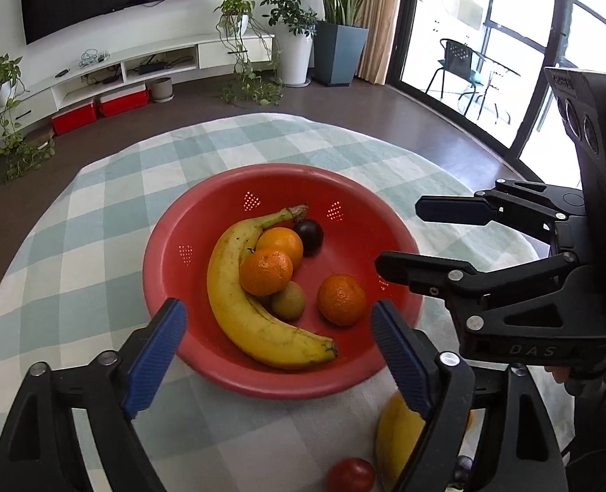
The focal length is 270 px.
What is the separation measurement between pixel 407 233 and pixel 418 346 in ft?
0.456

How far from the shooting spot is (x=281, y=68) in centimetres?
169.1

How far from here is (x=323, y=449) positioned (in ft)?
0.482

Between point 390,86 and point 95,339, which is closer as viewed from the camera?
point 95,339

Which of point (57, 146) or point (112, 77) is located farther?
point (112, 77)

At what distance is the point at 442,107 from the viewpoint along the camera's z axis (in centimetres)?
192.9

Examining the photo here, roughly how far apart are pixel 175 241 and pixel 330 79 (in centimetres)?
217.8

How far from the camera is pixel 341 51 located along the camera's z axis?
5.514 ft

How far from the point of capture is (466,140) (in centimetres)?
172.2

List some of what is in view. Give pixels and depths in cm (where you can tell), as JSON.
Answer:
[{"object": "red bowl", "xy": [163, 265], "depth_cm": 16.3}, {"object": "green-checked cloth", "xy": [87, 234], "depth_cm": 22.4}, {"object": "dark plum", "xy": [308, 236], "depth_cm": 23.8}, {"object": "banana", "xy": [237, 300], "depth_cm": 17.9}, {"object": "tomato", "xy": [350, 478]}, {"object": "kiwi", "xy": [288, 299], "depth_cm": 19.1}]

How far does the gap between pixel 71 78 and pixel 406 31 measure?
8.863ft

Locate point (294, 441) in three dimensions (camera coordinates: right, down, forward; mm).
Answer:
(-2, 132, 149)

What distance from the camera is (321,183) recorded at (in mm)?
240

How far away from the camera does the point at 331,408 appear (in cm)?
16.6

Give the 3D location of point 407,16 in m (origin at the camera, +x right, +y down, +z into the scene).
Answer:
(1.031, -2.049, 1.687)

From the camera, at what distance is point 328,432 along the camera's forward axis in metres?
0.155

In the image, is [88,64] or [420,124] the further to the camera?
[420,124]

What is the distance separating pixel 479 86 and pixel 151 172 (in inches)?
109.18
